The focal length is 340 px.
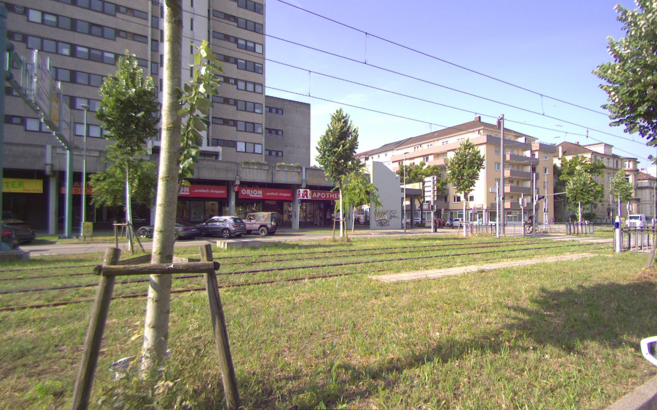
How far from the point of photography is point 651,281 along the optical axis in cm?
688

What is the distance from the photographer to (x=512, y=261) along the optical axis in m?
9.69

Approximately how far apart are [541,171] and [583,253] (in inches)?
2523

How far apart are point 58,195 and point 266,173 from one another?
19223 millimetres

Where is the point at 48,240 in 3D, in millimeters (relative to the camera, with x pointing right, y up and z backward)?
(-17968, -2002, -21428)

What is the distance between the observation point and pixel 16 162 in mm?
24630

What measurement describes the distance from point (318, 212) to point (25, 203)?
99.8 ft

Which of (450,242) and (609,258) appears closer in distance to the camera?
(609,258)

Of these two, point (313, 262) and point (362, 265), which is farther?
point (313, 262)

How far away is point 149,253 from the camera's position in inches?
448

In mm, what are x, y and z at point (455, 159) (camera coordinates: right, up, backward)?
(8594, 3152, -23184)

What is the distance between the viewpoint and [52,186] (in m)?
26.9

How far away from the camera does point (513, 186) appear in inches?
2391

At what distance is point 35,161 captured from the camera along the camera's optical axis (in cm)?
2519

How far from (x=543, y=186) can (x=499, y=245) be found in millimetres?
62221

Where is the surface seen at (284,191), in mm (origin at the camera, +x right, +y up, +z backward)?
(-5116, 1659, -37165)

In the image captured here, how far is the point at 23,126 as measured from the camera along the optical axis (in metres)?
34.8

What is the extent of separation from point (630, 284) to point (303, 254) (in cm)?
831

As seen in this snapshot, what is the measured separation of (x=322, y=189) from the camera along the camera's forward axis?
39.8 m

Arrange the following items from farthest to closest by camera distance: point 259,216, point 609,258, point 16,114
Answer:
point 16,114 > point 259,216 > point 609,258

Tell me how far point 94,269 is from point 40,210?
3061 cm

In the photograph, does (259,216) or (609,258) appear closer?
(609,258)

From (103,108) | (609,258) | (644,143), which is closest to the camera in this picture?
(644,143)
